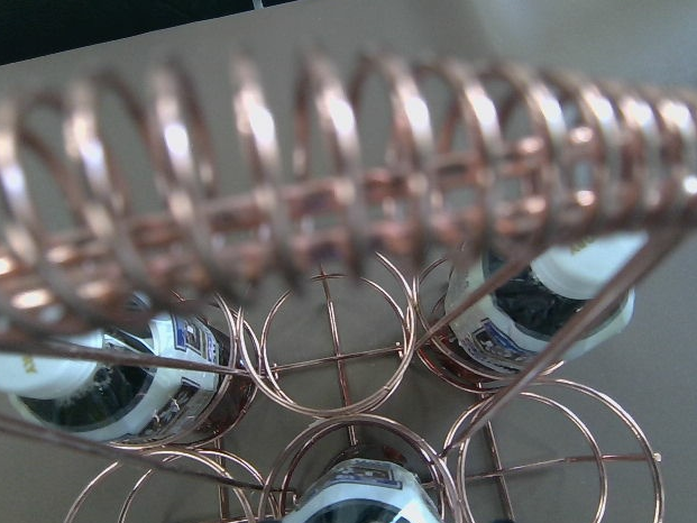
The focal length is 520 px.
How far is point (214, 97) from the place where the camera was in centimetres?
43.4

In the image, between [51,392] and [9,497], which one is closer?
[51,392]

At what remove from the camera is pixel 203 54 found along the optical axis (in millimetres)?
449

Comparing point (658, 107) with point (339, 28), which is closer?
point (658, 107)

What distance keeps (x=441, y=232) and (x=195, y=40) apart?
457mm

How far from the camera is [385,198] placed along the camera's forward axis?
2.96 inches

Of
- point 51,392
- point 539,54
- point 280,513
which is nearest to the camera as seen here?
point 51,392

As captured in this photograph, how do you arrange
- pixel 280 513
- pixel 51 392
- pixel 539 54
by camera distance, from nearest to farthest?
pixel 51 392 → pixel 280 513 → pixel 539 54

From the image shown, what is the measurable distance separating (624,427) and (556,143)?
12.87 inches

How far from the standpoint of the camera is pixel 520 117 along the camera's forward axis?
417 mm

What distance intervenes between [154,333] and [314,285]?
19.8cm

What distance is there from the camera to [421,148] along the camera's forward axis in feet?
0.25

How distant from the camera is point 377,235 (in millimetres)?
65

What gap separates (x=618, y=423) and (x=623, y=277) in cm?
28.7

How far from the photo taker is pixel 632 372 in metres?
0.35

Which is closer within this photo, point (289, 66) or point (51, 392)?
point (51, 392)

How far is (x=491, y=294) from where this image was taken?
18.5cm

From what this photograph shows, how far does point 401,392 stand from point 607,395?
13.6 cm

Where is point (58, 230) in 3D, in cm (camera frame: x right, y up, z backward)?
(-22.0, 2.3, -39.6)

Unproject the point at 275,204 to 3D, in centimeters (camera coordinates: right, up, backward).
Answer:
(-0.9, 0.7, -6.5)

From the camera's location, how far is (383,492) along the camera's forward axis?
7.19 inches

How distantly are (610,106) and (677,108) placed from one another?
0.042 ft

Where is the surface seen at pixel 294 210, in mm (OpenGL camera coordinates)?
(-8, 8, -78)
